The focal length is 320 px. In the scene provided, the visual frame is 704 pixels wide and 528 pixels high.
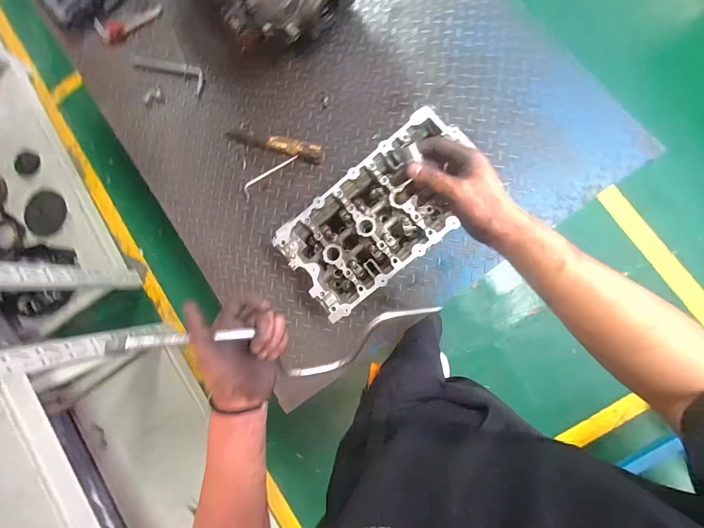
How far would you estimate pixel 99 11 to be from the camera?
99.2 centimetres

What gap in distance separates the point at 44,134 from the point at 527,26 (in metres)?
2.37

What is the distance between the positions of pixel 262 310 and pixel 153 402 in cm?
179.5

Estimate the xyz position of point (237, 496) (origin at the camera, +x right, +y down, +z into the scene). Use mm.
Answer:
(-122, 249, 343)

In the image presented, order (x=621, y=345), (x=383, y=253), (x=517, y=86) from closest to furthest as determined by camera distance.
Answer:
(x=621, y=345) → (x=383, y=253) → (x=517, y=86)

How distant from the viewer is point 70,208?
1.72 meters

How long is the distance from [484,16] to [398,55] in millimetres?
226

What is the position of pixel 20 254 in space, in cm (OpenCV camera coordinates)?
(-180.4, -5.2, 174.5)

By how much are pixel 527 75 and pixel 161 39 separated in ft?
3.38

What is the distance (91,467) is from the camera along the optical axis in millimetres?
1578

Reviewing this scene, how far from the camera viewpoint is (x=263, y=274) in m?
0.85

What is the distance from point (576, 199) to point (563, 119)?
0.19 metres

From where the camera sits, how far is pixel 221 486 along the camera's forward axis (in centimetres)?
34.0

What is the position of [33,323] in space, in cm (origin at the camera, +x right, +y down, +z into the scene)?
(-173.2, 32.2, 174.7)

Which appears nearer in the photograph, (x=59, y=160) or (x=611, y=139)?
(x=611, y=139)

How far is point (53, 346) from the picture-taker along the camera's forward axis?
1.10 metres

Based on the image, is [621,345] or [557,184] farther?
[557,184]

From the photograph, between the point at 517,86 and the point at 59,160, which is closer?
the point at 517,86

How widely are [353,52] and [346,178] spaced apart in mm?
406

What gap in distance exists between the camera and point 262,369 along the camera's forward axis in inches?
14.62

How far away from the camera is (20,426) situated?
2.949 ft

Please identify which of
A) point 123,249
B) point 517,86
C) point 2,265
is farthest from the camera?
point 123,249

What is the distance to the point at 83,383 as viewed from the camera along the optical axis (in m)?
1.51
